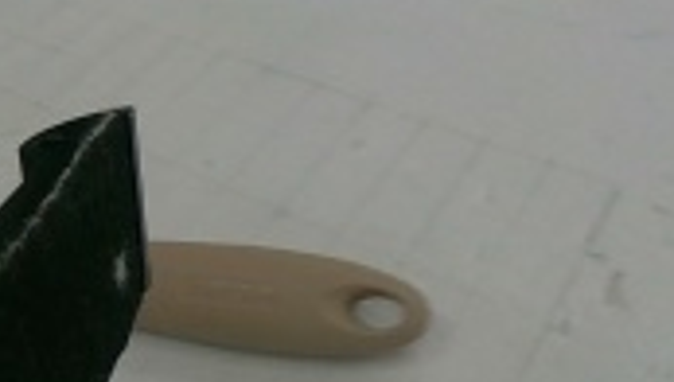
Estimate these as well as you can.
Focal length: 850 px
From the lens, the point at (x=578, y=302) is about 8.0 in away.
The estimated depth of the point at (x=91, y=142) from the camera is 3.4 in.
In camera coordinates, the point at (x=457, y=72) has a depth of 10.3 in.
